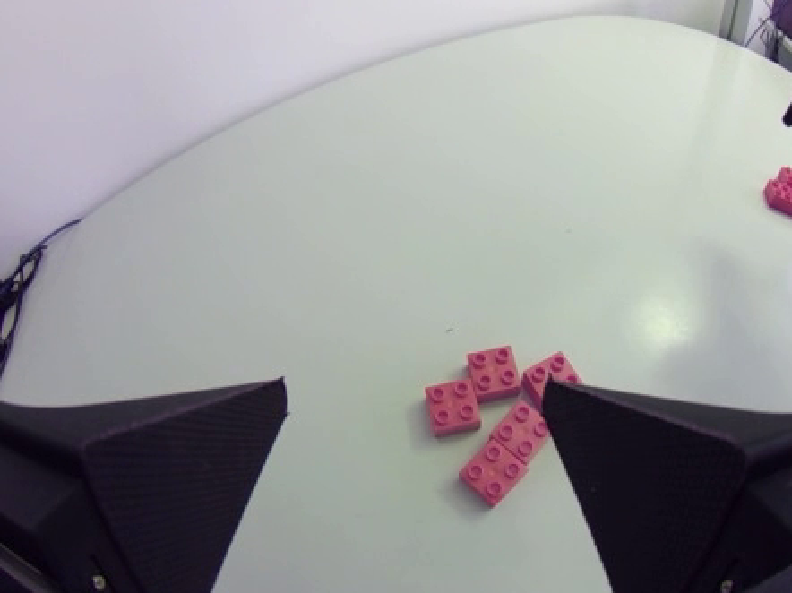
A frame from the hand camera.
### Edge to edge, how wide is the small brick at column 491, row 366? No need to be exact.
My estimate is 0.03m.

